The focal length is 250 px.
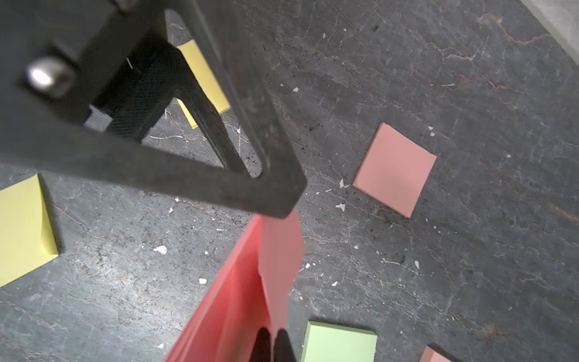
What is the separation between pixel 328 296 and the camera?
278 mm

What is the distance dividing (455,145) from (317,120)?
0.178 meters

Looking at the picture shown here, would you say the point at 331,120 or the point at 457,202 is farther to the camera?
the point at 457,202

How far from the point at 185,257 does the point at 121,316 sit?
0.080 m

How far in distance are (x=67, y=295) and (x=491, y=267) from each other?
0.477 meters

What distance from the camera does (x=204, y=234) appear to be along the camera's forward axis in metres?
0.258

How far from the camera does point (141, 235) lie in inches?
9.68

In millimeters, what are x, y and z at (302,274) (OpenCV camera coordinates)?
(14, 97, 274)

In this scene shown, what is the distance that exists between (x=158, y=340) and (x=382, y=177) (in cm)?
29.1

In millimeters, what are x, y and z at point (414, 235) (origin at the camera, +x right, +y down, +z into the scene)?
(148, 62, 303)

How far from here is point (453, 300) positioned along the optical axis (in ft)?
1.007

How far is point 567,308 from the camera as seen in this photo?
33.7cm

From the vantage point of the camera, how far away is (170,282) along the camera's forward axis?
0.247 m

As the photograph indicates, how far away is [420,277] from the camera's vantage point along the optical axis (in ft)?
0.987

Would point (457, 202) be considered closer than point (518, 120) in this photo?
Yes

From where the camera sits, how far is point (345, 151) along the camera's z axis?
29.5cm

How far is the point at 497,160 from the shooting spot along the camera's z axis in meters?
0.334

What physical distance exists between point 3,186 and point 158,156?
295mm

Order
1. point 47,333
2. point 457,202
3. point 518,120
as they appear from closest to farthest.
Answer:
point 47,333 → point 457,202 → point 518,120

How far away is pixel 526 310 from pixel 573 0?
0.372 m

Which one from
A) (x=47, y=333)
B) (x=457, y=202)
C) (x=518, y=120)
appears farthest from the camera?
(x=518, y=120)

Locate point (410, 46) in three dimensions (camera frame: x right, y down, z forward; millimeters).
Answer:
(146, -151, 323)

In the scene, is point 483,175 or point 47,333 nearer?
point 47,333
